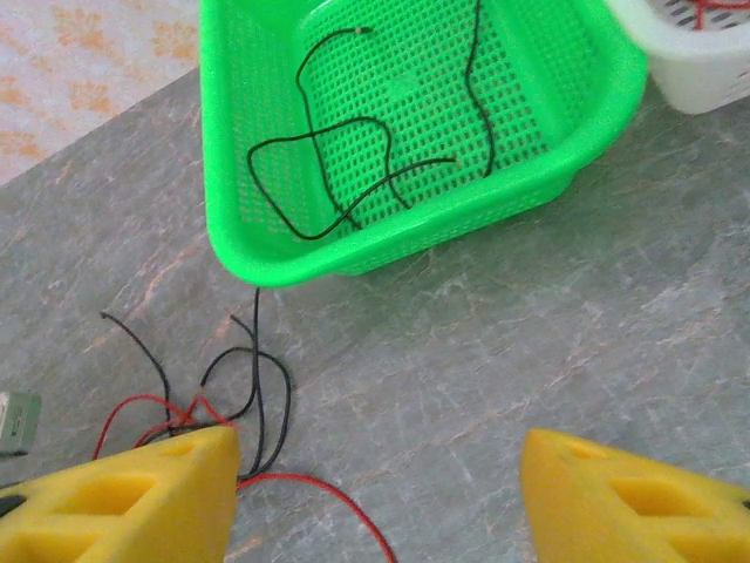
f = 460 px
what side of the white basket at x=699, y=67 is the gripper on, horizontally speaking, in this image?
left
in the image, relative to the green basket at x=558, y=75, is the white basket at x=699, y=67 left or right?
right
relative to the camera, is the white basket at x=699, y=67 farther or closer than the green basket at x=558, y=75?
closer
